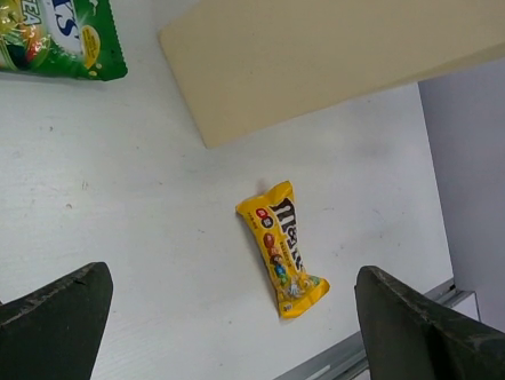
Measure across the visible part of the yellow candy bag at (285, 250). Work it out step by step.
Physical size ≈ 12.6 cm
Endpoints: (262, 194), (309, 307)
Size in pixels = √((309 − 262)² + (307 − 194)²) = 122 px
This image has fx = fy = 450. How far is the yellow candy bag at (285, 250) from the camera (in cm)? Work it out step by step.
Distance = focal length × physical size ÷ size in pixels = 450 × 12.6 ÷ 122 = 46.5 cm
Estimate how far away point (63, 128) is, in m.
0.321
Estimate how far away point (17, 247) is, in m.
0.288
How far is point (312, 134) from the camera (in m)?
0.538
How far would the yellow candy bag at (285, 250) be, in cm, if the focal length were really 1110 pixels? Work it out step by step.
Distance = focal length × physical size ÷ size in pixels = 1110 × 12.6 ÷ 122 = 114.6 cm
